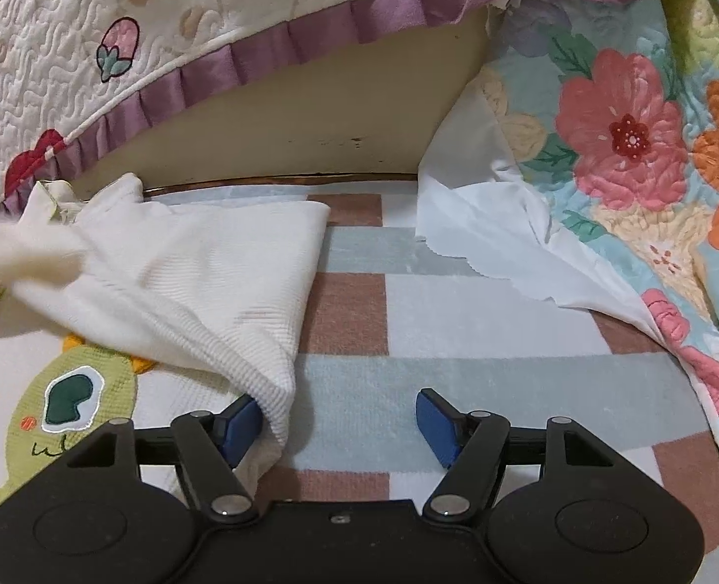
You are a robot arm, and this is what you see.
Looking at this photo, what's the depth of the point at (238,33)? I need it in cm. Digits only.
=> 26.2
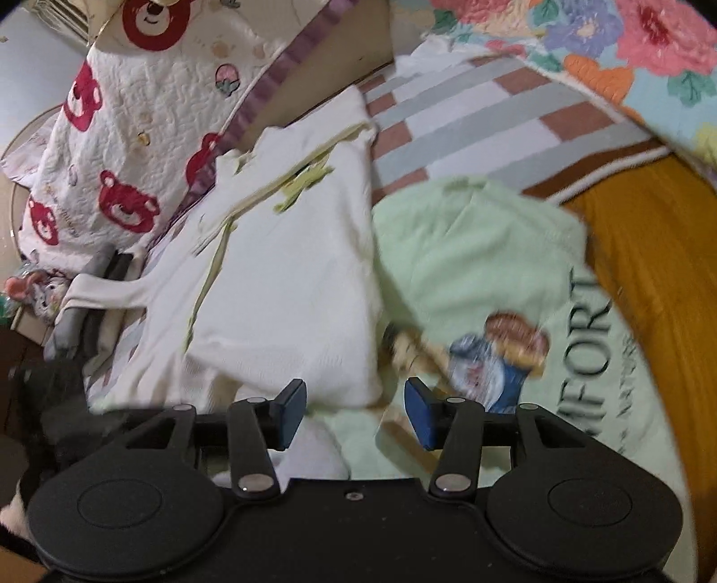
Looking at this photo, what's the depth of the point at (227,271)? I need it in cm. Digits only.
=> 40.9
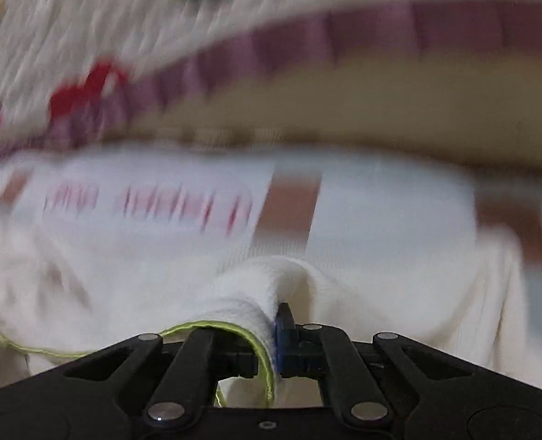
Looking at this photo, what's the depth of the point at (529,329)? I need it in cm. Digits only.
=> 18.0
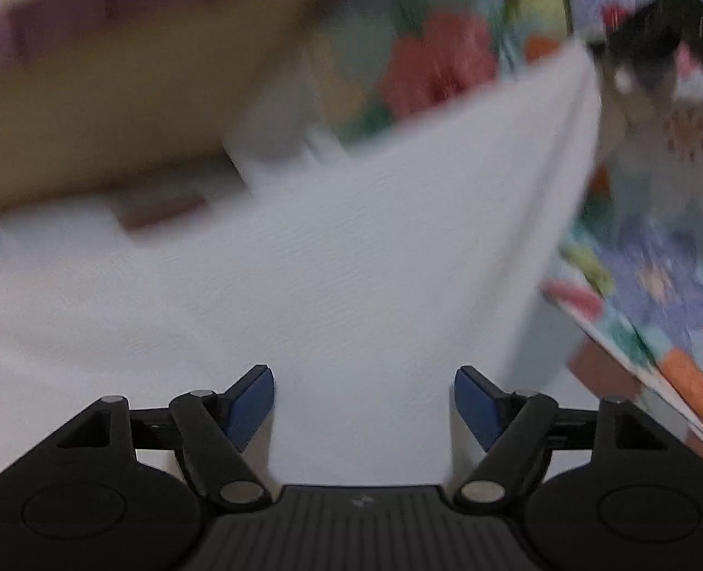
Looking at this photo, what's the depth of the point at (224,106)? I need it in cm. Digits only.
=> 26.2
